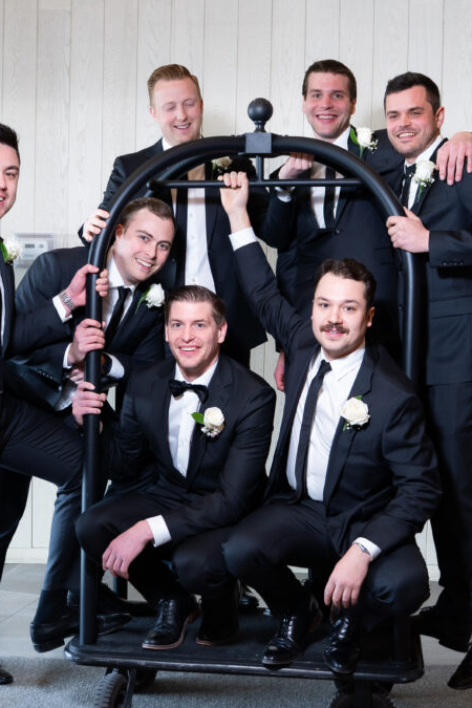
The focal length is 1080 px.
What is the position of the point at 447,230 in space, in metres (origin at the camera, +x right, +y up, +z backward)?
(0.63, 0.37, -3.26)

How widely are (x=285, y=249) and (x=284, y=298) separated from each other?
24cm

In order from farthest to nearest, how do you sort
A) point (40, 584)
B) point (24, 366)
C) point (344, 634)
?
1. point (40, 584)
2. point (24, 366)
3. point (344, 634)

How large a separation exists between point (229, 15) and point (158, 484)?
8.03ft

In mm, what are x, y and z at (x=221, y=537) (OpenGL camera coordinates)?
(-40, -517, -3046)

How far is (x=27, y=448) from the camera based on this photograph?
130 inches

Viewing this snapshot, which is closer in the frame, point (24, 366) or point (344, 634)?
point (344, 634)

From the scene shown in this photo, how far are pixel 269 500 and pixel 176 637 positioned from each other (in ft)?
1.54

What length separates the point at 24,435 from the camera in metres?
3.30

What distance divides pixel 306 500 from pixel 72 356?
0.86 meters

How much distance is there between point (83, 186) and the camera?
4.90 m

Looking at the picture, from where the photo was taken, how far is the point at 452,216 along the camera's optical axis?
3.32 m

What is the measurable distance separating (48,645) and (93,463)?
698 mm

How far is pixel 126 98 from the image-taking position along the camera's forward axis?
15.9ft

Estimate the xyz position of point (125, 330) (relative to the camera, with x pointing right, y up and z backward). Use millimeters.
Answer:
(-352, 74, -3422)

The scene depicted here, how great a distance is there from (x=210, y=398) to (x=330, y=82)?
1.20 m

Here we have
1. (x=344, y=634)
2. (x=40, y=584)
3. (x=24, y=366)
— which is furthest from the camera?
(x=40, y=584)

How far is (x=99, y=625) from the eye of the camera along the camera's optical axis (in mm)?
3138

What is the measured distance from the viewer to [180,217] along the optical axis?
11.7 ft

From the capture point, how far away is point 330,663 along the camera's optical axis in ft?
9.47

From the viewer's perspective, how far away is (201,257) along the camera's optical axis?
3.61m

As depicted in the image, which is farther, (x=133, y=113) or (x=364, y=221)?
(x=133, y=113)

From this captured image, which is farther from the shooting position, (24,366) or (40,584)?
(40,584)
